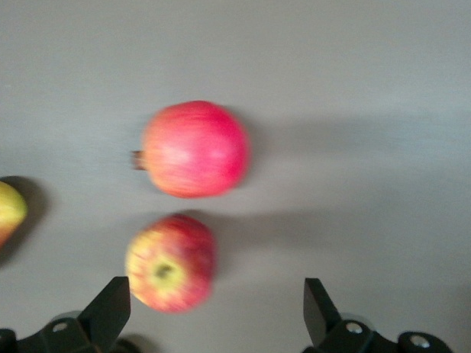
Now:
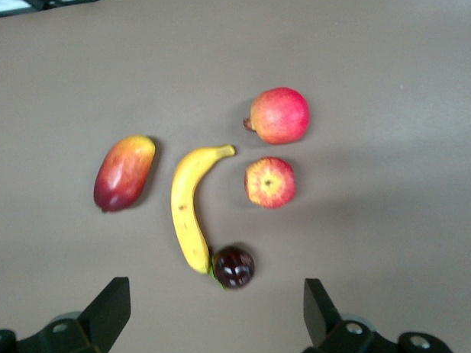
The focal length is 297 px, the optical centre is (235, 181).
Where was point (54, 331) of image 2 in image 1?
on the gripper
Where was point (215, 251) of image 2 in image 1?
hidden
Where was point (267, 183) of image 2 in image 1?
[162, 271]
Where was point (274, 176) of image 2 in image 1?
[172, 262]
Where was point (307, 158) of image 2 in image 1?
[249, 217]
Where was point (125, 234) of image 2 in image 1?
out of view
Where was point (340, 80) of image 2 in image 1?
[313, 91]
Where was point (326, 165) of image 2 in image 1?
[279, 229]
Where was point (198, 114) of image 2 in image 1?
[75, 130]
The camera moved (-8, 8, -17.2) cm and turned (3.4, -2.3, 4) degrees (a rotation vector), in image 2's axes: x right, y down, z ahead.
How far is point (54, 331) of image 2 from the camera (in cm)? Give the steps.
In image 1: it moves with the camera, so can't triangulate
Depth ~ 10.1 cm
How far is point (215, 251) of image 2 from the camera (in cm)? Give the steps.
In image 1: hidden, so can't triangulate
Depth ~ 45.2 cm
